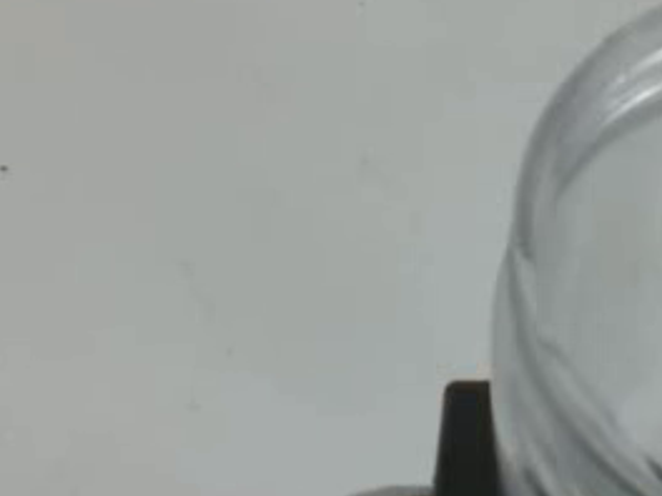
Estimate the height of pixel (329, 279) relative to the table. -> It's 0.000 m up.
